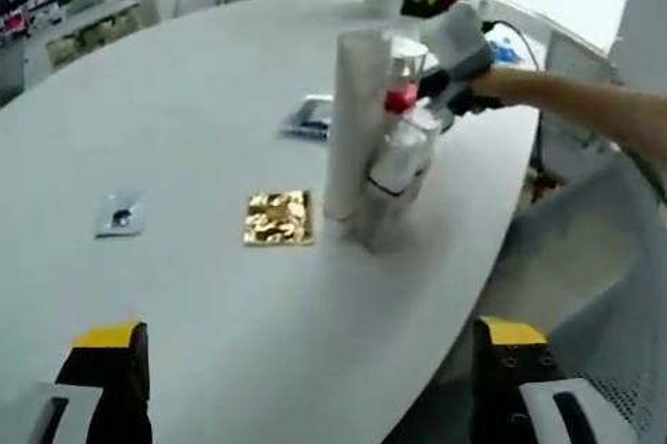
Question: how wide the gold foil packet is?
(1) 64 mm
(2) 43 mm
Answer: 1

